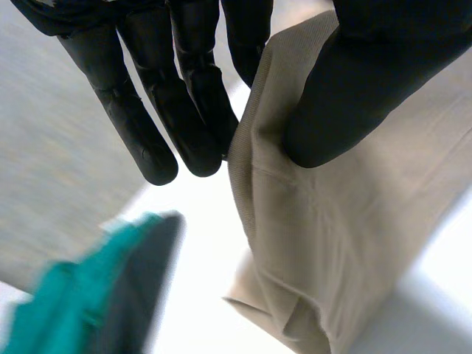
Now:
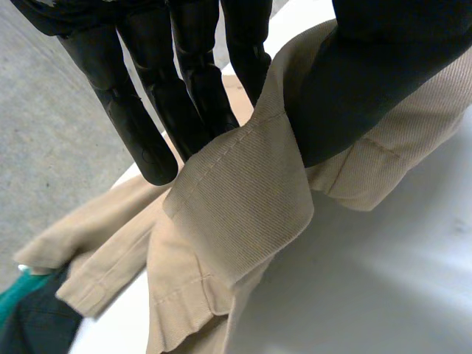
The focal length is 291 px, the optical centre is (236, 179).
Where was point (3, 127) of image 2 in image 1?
[81, 108]
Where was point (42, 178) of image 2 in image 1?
[112, 153]
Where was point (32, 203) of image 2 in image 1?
[103, 176]
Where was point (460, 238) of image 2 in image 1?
out of view
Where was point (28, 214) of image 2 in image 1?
[100, 186]
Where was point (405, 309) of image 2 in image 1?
out of view
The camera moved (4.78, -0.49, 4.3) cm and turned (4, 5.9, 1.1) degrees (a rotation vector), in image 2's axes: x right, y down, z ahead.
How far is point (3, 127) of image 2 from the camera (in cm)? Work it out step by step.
In image 1: (81, 108)
Lens distortion: small
Without the rotation = (81, 108) rotated by (-4, -5.9, -1.1) degrees = (42, 129)
Shift in x = 42 - 3 = 39 px
Pixels from centre = 42 - 236 = -194 px
Depth = (focal length * move right - pixels from centre * move ahead) / shift = (291 * 4.78 - (-194) * 4.3) / 39 = (1390.98 - (-834.2)) / 39 = 2225.18 / 39 = 57.1 cm
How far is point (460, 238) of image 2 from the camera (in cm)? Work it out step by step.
In image 1: out of view, so can't triangulate
Depth ~ 18.0 cm
